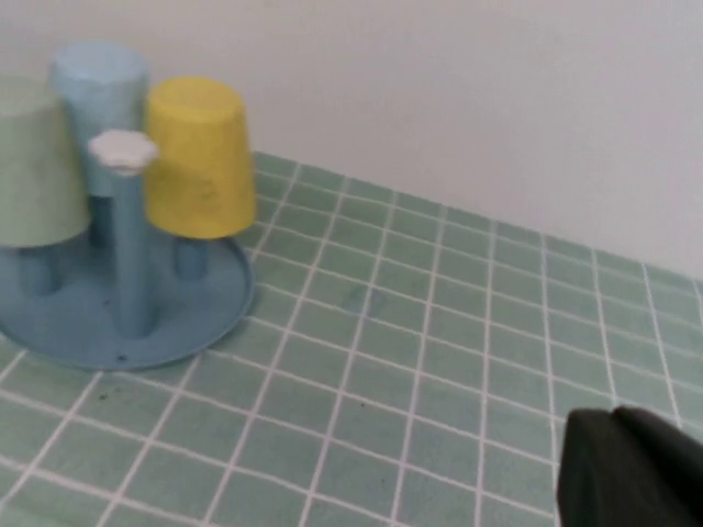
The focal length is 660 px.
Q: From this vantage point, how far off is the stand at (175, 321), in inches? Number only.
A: 17.3
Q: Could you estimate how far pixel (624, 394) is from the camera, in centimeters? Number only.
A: 48.2
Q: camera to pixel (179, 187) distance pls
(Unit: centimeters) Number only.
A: 39.6
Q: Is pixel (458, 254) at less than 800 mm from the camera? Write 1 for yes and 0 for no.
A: 1
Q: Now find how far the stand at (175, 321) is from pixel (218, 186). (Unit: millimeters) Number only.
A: 99
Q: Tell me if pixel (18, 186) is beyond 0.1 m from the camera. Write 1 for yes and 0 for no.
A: 1
